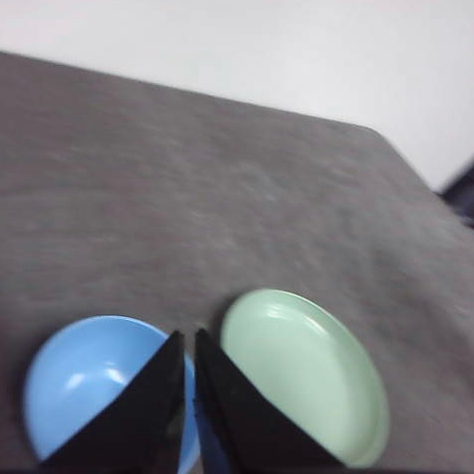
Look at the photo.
vertical aim offset for the blue bowl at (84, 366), gripper frame	down 6.5 inches
range to the blue bowl	14.9 inches
the blue bowl left or right of hand	left
